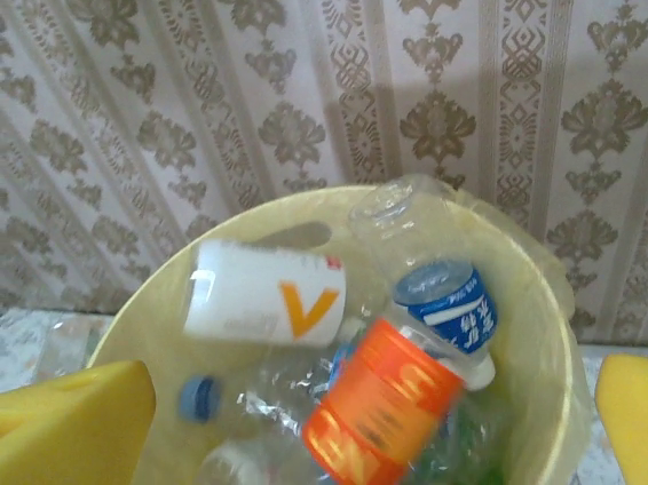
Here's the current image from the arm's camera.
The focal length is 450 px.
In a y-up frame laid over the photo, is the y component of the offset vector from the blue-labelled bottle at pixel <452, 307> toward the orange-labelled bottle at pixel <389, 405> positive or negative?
Negative

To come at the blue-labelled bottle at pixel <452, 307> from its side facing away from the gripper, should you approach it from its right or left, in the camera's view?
Right

